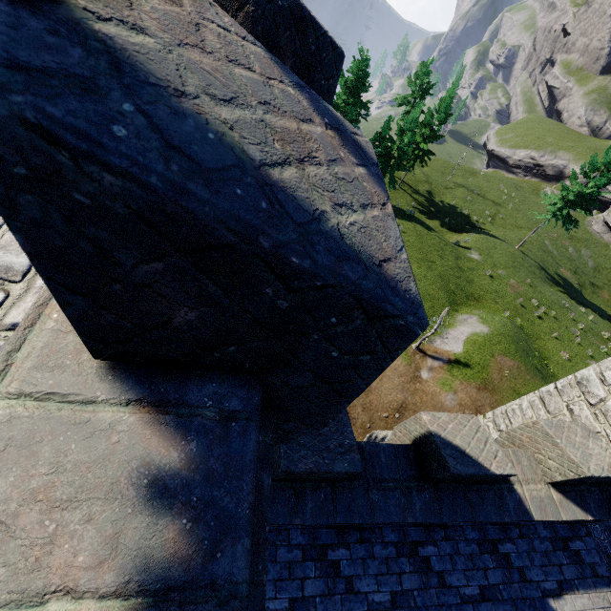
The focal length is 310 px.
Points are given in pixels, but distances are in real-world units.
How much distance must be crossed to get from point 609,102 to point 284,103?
304 ft

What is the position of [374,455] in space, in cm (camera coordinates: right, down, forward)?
(138, 299, 607)

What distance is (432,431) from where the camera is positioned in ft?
19.6

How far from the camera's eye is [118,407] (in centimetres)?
112

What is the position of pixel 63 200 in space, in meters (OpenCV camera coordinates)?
(-0.50, -0.22, 0.63)

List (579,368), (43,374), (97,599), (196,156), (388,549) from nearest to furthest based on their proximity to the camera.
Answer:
(196,156) < (97,599) < (43,374) < (388,549) < (579,368)

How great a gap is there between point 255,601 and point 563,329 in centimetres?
3850

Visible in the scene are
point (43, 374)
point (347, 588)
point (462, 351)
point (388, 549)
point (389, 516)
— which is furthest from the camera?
point (462, 351)

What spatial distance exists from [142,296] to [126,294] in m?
0.04

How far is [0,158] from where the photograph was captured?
0.56 metres

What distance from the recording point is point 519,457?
683 cm

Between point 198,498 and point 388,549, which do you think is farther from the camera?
point 388,549

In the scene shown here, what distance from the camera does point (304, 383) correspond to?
140cm

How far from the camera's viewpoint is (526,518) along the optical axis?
19.9ft

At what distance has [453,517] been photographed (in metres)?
5.75

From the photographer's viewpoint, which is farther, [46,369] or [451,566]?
[451,566]

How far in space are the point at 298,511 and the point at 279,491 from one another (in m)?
0.45

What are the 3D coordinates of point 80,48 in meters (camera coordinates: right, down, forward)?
(-0.49, -0.56, 0.67)

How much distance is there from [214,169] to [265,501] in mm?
1398

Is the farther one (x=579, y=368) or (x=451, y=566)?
(x=579, y=368)

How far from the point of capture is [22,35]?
58cm

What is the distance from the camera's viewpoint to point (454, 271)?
103ft

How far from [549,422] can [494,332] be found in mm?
19575
